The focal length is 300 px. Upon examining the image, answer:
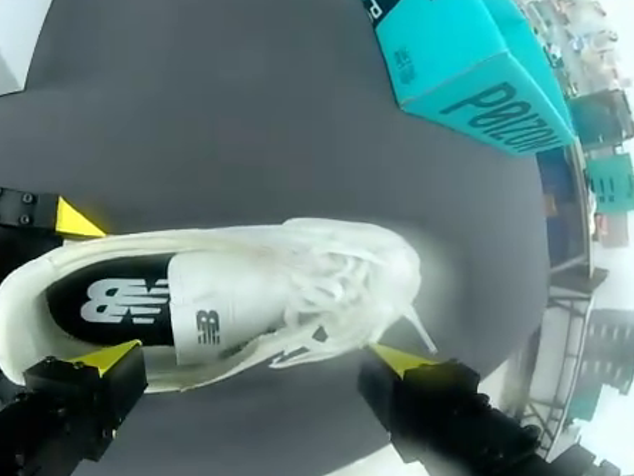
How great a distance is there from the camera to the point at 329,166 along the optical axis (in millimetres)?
268

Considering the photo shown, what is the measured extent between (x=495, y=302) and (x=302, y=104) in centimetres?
42.3

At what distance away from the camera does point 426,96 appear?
29.4 centimetres

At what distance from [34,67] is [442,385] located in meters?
0.33

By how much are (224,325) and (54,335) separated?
4.04 inches

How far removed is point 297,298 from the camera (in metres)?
0.15

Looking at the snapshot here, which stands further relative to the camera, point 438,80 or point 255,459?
point 438,80

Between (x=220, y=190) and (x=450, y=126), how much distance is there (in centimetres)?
33.2

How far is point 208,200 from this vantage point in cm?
21.1

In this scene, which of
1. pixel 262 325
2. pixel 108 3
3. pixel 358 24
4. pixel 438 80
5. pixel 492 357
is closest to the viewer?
pixel 262 325

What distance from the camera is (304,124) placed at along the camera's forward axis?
25.8 cm

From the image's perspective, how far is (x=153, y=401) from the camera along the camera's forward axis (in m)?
0.18

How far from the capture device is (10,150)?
0.13m

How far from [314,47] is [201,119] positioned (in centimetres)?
15.4

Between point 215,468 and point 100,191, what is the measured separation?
0.25m

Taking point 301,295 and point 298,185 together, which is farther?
point 298,185

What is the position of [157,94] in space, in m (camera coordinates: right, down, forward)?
(-0.120, -0.114, 0.192)

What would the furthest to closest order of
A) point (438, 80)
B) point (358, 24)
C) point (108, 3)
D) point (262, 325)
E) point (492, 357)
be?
point (492, 357)
point (358, 24)
point (438, 80)
point (108, 3)
point (262, 325)

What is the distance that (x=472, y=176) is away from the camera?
404mm

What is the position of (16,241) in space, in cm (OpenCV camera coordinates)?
(-20.6, 0.2, 13.1)

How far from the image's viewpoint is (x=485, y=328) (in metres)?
0.41

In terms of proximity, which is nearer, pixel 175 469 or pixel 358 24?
pixel 175 469

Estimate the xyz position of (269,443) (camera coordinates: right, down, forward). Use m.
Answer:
(-0.033, 0.186, 0.225)
